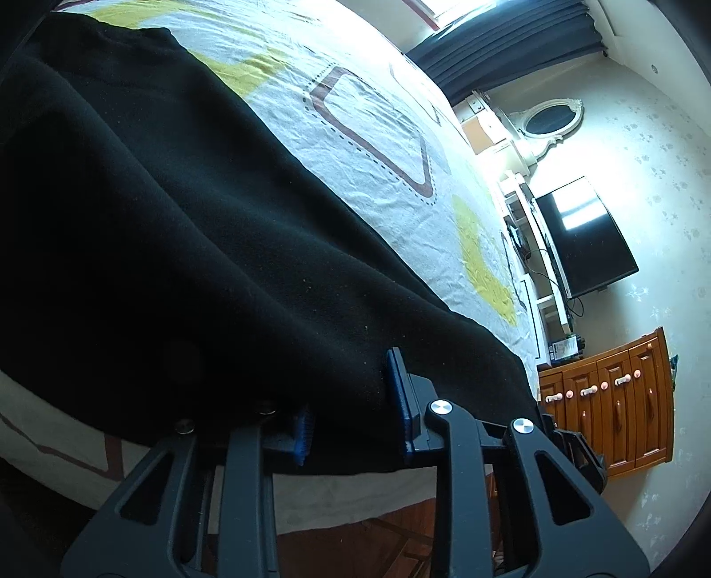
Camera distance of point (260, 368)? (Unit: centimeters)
7.6
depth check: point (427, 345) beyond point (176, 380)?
yep
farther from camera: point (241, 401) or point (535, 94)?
point (535, 94)
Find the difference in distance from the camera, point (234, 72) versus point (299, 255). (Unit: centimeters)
5.5
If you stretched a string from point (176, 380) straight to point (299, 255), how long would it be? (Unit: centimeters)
7.3
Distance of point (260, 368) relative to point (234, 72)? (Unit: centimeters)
25.5
